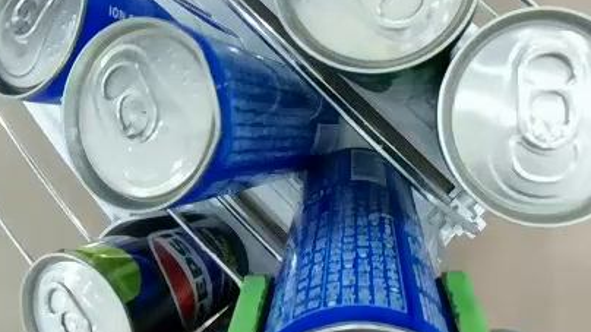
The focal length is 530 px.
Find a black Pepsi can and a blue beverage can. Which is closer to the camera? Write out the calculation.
Black Pepsi can: at (88, 307), depth: about 15.4 cm
Blue beverage can: at (357, 277), depth: about 11.8 cm
Compare the depths: 11.8 < 15.4
Answer: blue beverage can
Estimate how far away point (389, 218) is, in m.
0.152
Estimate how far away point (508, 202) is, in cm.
12.2
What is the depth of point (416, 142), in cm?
25.7
